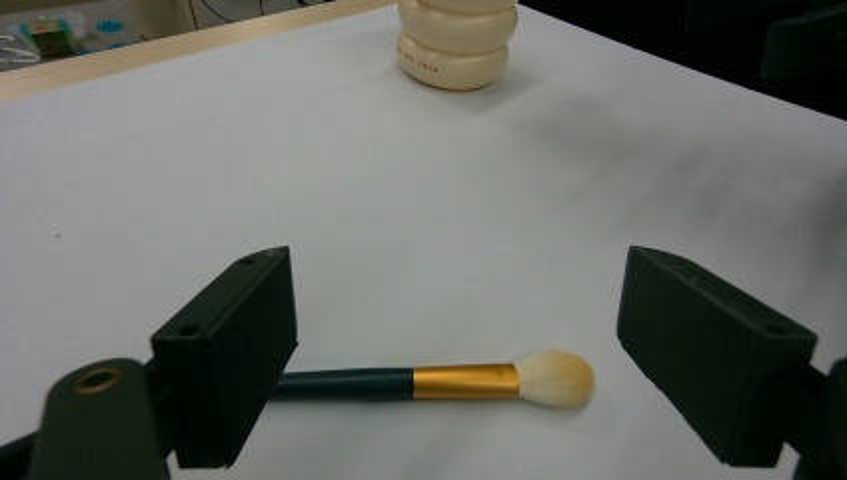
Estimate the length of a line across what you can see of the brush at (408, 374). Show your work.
Actual span ≈ 12.3 cm
Edge pixels: (309, 372), (592, 380)
Span in the image = √((592 − 309)² + (380 − 372)²) = 283 px
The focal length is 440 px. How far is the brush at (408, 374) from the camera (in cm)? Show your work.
Distance from the camera = focal length × actual span ÷ span in the image = 440 × 12.3 ÷ 283 = 19.1 cm
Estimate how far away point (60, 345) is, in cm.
18.8
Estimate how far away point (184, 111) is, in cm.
32.5
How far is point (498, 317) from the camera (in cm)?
22.4
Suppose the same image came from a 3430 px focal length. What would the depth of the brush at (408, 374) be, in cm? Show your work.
Distance from the camera = focal length × actual span ÷ span in the image = 3430 × 12.3 ÷ 283 = 149.1 cm
